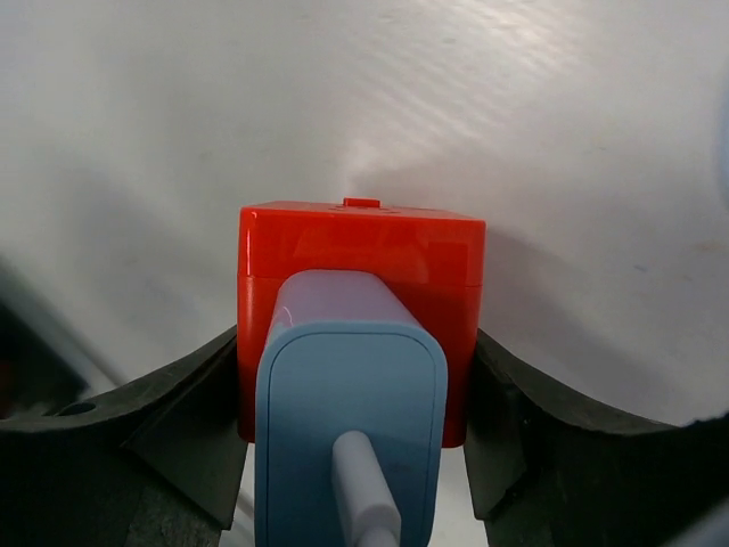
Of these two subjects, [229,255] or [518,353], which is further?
[229,255]

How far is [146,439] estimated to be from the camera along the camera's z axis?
0.073 metres

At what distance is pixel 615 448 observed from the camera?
4.5 centimetres

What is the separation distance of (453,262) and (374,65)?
9.2 centimetres

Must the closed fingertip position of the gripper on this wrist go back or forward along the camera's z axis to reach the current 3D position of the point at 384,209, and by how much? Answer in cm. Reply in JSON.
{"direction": "back", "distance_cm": 2.4}

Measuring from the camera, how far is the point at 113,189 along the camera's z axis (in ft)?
0.750

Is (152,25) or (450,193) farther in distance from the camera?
(152,25)

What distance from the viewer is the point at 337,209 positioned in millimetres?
113

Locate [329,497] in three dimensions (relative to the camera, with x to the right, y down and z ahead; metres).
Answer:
(-0.008, 0.039, 0.078)

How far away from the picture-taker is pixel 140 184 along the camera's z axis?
0.723ft

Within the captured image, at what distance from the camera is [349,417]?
0.076 meters

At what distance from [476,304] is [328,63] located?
112 millimetres

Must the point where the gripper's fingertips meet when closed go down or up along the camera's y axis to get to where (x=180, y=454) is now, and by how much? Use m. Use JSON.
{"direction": "down", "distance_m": 0.017}

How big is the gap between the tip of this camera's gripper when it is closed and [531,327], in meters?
0.066

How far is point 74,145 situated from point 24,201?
61 mm

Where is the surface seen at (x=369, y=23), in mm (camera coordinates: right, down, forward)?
(-1, -88, 158)

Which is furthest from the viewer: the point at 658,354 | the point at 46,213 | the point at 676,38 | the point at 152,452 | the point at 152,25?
the point at 46,213

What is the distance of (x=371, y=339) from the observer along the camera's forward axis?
75mm

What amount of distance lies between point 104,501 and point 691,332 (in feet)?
0.548

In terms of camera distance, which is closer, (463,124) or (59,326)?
(463,124)

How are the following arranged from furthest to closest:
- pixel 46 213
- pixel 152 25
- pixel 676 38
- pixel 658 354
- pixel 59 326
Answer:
pixel 59 326
pixel 46 213
pixel 152 25
pixel 658 354
pixel 676 38

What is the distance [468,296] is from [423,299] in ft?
0.037

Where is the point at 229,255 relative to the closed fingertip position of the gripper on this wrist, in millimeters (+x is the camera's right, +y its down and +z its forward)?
(-63, -26, 62)

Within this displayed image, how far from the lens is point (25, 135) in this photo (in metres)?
0.242

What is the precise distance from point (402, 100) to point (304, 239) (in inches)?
3.25

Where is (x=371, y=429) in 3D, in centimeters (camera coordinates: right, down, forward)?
(0.0, 2.7, 7.7)

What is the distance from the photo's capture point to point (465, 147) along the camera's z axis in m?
0.158
